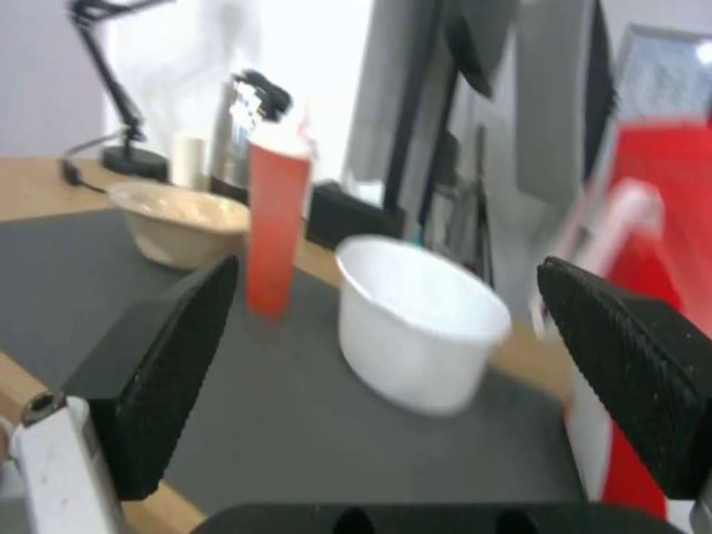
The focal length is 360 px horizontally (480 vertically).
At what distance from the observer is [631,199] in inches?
10.41

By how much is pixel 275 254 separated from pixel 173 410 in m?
0.395

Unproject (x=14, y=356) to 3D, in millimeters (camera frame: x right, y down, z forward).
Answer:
(-308, 60, 320)

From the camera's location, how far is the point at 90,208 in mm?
619

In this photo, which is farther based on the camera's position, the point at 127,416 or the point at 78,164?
the point at 78,164

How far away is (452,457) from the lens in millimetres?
376

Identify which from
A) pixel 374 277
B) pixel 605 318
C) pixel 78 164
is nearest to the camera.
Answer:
pixel 605 318

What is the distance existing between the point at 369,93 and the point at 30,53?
3.048 ft

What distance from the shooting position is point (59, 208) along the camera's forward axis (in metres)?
0.586

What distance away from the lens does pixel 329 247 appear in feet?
2.622

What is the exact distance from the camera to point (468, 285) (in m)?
0.556

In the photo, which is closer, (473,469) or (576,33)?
(473,469)

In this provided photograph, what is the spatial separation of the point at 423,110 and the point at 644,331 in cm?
116.3

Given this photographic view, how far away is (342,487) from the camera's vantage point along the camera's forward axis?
308mm

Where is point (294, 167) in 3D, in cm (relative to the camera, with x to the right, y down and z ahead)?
(-7.7, -9.1, 43.8)

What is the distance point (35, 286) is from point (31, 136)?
2.913 feet

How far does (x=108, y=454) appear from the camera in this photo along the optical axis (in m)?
0.069

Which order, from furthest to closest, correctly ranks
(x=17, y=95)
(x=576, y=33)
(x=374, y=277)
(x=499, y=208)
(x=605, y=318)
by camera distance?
(x=499, y=208) > (x=576, y=33) > (x=17, y=95) > (x=374, y=277) > (x=605, y=318)

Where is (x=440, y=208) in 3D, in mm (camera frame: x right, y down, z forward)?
(432, -231, 1887)

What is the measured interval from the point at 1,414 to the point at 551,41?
1.891m

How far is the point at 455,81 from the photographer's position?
1.372m

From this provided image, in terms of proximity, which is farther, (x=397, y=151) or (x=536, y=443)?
(x=397, y=151)
